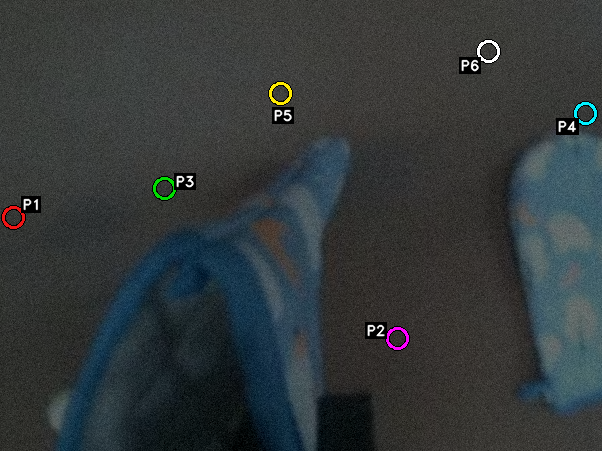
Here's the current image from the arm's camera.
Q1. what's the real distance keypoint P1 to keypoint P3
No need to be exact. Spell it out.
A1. Eleven centimetres

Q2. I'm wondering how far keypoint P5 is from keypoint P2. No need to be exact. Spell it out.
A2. Twenty-three centimetres

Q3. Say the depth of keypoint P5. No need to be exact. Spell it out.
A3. Forty-three centimetres

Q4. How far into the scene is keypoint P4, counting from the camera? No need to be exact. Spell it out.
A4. Forty-eight centimetres

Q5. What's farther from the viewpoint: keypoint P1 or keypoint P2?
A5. Keypoint P2

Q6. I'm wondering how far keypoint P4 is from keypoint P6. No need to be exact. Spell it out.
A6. Eleven centimetres

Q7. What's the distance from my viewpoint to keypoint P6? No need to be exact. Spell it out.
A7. Forty-six centimetres

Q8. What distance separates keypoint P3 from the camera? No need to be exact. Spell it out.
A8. Forty-three centimetres

